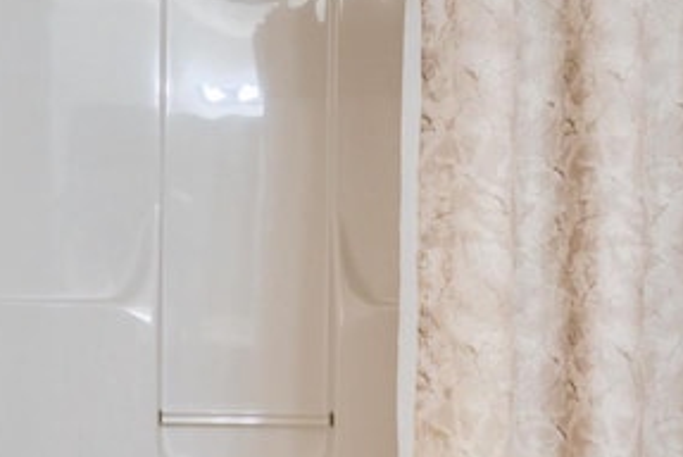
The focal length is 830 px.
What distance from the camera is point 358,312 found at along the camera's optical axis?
5.57 feet

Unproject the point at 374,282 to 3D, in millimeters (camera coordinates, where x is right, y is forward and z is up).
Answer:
(58, 1702, -106)

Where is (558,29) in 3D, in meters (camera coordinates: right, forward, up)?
(0.22, 0.93, 0.21)

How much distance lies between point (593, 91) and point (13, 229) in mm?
1136

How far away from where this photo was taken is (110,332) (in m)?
1.61

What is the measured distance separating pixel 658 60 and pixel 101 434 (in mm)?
1193

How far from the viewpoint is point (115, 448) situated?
162cm

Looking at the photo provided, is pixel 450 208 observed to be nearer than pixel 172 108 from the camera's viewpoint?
Yes

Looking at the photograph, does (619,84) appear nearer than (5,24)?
Yes

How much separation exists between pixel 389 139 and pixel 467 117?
84 centimetres

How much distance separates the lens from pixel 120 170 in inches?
63.7

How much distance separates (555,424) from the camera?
926 millimetres

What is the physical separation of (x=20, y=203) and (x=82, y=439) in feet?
1.61

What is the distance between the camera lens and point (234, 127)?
65.2 inches

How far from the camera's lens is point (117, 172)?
162 cm

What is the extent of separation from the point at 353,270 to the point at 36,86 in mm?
732

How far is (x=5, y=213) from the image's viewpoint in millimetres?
1576

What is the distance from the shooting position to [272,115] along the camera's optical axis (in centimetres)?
167

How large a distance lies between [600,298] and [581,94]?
207 millimetres

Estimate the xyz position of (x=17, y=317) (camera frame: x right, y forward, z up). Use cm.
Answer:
(-65, 158, -18)

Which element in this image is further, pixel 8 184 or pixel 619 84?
pixel 8 184
